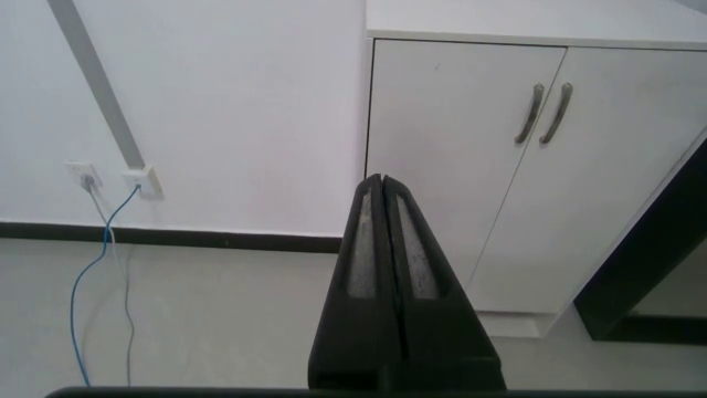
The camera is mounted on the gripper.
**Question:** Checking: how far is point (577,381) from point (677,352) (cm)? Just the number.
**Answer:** 36.4

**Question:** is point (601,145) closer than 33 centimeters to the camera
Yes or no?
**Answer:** No.

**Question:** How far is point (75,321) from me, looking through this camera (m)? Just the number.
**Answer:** 1.009

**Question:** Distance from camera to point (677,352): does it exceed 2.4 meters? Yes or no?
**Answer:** No.

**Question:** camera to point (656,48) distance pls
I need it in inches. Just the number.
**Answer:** 17.9

